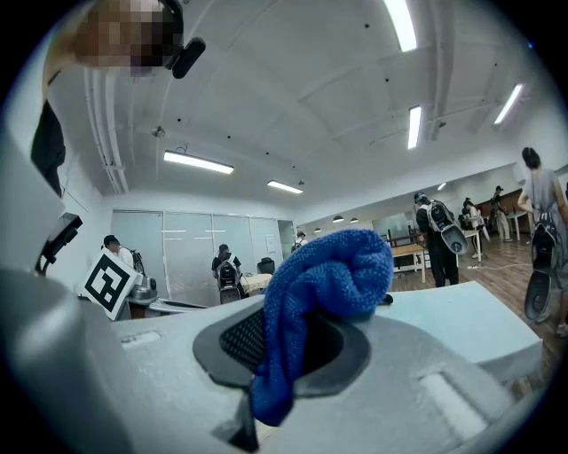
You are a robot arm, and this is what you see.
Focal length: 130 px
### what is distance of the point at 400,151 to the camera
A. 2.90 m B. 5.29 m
A

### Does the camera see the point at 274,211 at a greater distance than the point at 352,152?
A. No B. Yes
B

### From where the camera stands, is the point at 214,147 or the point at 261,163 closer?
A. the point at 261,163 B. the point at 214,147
B

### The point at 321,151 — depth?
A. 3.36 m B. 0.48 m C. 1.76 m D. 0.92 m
A

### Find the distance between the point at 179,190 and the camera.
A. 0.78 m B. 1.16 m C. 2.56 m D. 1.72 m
C

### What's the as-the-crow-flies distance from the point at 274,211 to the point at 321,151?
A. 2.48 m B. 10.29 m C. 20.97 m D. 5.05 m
A

